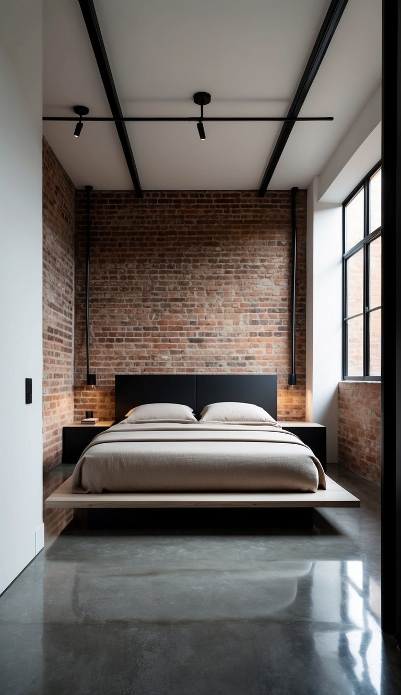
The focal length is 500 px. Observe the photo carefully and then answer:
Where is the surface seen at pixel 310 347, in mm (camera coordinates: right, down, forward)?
(1322, 0, 6035)

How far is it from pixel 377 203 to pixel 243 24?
2.34 meters

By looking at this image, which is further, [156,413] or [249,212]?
[249,212]

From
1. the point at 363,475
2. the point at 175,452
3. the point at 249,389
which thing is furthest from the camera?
the point at 249,389

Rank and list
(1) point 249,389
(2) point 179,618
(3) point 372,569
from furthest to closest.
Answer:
1. (1) point 249,389
2. (3) point 372,569
3. (2) point 179,618

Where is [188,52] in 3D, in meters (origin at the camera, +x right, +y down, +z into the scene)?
(-0.09, -2.10, 3.57)

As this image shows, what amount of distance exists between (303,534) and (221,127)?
11.7ft

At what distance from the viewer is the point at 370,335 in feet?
16.8

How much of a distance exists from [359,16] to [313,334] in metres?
3.38

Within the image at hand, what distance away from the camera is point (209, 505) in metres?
3.21

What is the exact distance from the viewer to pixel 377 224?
499cm

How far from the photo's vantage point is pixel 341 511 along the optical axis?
12.5 feet

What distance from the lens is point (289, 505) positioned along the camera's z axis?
322 centimetres

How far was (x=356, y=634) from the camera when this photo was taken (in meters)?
1.99

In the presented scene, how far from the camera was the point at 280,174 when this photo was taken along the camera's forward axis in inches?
227

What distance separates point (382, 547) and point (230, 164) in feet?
14.7

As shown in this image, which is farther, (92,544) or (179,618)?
(92,544)

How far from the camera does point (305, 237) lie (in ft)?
20.6

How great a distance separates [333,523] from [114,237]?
4292 mm

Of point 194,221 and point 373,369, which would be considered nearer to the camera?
point 373,369

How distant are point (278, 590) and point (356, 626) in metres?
0.42

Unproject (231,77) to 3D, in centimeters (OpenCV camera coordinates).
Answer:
(24, -209, 388)

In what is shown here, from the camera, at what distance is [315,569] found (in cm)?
266
